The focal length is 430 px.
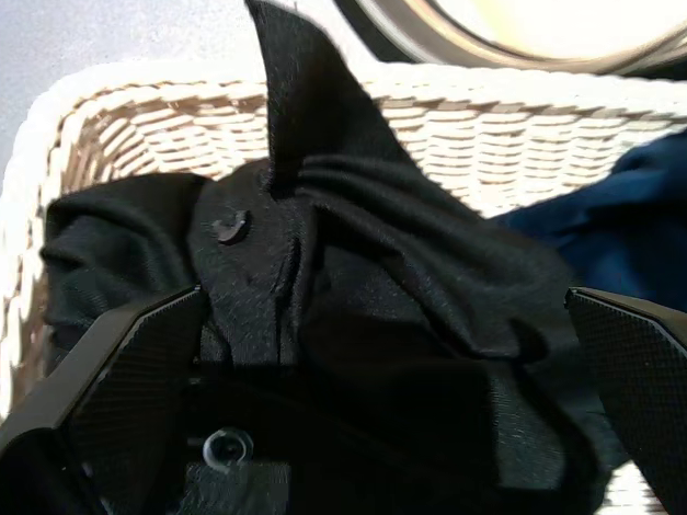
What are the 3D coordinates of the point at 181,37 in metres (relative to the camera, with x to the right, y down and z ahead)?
(-0.278, -0.378, 0.729)

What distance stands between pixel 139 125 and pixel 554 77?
0.564ft

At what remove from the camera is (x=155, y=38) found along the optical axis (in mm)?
733

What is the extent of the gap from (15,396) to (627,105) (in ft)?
0.813

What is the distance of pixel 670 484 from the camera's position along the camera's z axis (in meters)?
0.073

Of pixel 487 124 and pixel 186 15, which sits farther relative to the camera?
pixel 186 15

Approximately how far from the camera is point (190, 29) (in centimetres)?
73.8

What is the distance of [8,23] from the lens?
2.525ft

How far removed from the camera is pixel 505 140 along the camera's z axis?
19.4cm

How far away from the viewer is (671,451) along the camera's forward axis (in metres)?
0.073

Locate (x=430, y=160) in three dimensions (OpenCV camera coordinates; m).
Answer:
(0.040, -0.045, 0.199)

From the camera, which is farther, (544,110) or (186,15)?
(186,15)

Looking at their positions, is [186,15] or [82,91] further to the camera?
[186,15]

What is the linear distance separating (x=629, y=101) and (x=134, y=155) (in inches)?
8.27

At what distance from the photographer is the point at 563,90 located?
0.181 m

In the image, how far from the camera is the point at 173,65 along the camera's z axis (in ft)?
0.525

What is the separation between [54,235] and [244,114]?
0.082 m

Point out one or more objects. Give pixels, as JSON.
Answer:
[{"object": "black garment", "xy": [353, 276]}]
